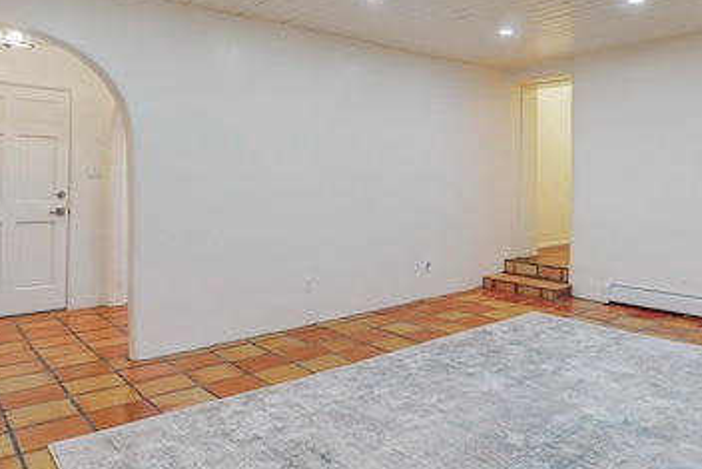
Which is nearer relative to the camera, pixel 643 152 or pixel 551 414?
pixel 551 414

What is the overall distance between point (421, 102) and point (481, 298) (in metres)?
2.09

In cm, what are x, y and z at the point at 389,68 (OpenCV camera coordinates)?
(39, -161, 528)

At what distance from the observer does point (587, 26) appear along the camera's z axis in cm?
444

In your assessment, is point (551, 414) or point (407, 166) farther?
point (407, 166)

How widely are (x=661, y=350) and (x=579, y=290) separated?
5.86 feet

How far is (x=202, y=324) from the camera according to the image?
4.29 meters

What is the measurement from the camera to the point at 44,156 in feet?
17.5

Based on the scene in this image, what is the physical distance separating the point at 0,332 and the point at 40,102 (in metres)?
2.05

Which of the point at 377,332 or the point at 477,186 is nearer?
the point at 377,332

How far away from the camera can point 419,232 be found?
5714 millimetres

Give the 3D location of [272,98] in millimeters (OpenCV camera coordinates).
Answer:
(-623, -1111, 4508)

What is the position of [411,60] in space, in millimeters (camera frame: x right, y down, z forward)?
(621, -1745, 5447)

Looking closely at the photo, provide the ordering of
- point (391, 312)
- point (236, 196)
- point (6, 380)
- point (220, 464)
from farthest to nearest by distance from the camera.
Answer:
point (391, 312)
point (236, 196)
point (6, 380)
point (220, 464)

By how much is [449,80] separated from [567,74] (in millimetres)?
1264

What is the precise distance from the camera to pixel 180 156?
13.4ft

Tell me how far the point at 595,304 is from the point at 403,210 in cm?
208

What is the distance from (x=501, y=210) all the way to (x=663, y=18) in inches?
109

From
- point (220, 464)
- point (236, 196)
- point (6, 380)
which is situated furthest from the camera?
point (236, 196)

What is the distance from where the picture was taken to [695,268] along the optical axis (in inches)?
194

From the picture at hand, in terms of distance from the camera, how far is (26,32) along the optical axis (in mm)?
3486

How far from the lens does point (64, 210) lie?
5.45 m

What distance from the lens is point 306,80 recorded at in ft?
15.4
